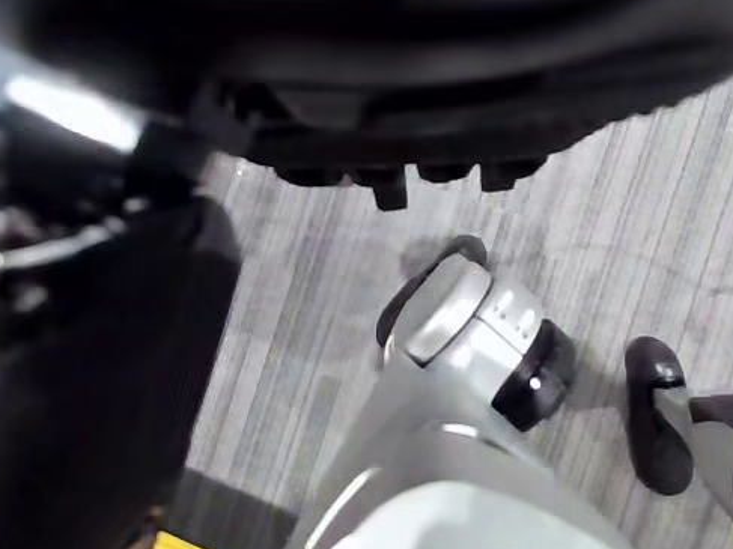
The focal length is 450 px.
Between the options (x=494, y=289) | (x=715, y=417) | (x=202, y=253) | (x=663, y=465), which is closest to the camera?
(x=202, y=253)

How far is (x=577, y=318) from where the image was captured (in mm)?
611

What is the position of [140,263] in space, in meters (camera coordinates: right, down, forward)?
(-0.022, -0.001, 0.045)

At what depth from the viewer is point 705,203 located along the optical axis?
0.583 metres

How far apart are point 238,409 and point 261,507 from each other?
0.149m

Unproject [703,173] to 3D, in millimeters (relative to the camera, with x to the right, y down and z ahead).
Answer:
(437, -131, 581)

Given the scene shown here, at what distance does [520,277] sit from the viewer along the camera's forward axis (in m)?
0.618

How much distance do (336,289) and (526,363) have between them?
0.425m

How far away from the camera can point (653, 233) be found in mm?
593

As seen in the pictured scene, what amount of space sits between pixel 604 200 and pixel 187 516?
2.493ft

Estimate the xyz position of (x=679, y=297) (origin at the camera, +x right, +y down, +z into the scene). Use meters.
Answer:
(0.411, 0.030, 0.596)

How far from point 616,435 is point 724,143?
0.407 m

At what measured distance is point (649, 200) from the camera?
0.592 meters

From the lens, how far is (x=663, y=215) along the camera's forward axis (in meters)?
0.591

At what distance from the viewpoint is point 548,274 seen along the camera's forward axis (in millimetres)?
614

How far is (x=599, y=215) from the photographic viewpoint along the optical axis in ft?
1.977

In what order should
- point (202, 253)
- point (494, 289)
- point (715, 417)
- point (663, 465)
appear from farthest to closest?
1. point (663, 465)
2. point (715, 417)
3. point (494, 289)
4. point (202, 253)

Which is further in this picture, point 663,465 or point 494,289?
point 663,465

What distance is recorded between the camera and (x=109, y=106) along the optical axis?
44 mm

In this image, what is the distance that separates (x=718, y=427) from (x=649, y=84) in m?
0.429

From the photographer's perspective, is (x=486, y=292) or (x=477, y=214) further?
(x=477, y=214)

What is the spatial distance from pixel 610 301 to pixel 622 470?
8.98 inches

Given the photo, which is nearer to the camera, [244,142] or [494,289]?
[244,142]
